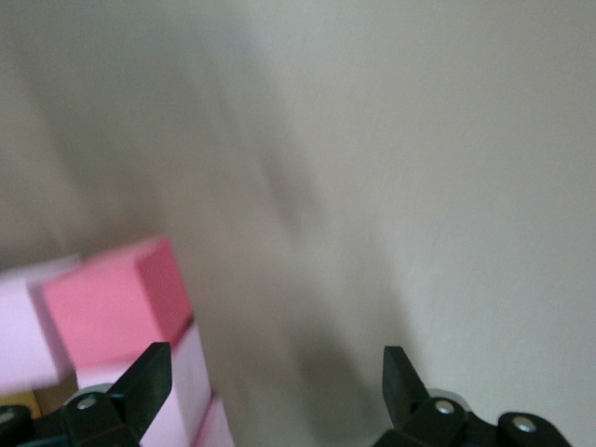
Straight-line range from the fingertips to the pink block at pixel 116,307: 11 cm.
